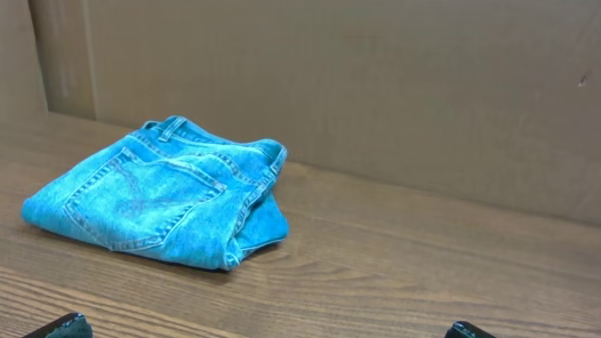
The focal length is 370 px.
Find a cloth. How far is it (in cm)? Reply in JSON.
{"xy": [166, 199], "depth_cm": 39.0}
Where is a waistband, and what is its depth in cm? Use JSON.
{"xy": [178, 128], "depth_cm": 50.1}
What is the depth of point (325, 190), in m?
0.551
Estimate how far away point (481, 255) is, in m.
0.456
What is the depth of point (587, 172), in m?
0.538
